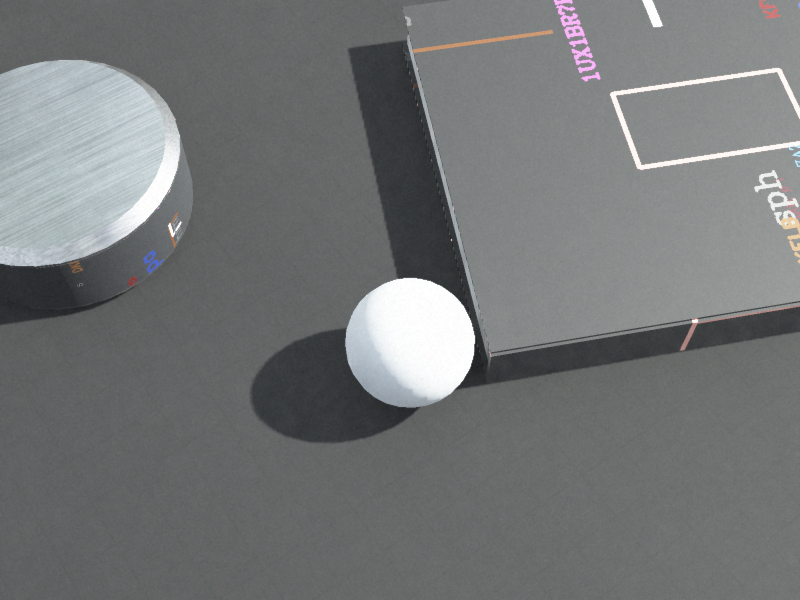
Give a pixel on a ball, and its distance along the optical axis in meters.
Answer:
(409, 343), 0.316 meters

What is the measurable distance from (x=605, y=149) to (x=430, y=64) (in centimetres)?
7.1

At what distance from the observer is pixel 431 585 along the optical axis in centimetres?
31.9

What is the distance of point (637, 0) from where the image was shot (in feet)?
1.344

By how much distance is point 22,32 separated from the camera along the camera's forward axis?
42.8cm

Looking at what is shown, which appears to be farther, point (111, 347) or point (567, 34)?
point (567, 34)

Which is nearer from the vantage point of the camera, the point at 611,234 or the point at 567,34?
the point at 611,234

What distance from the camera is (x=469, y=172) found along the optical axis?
369 millimetres

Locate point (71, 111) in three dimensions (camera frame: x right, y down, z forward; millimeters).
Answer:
(-110, -63, 363)

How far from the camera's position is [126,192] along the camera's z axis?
34.6 centimetres

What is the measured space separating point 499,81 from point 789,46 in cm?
10.8

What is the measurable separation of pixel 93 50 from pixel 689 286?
9.58 inches

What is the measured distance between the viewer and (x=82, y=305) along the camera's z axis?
0.361 metres

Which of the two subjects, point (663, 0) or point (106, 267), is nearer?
point (106, 267)

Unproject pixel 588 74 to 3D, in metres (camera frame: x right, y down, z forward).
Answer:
(0.068, -0.081, 0.391)

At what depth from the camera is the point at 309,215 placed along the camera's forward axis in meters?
0.384

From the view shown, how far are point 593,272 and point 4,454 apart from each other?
7.64 inches

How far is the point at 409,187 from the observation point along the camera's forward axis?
391 millimetres
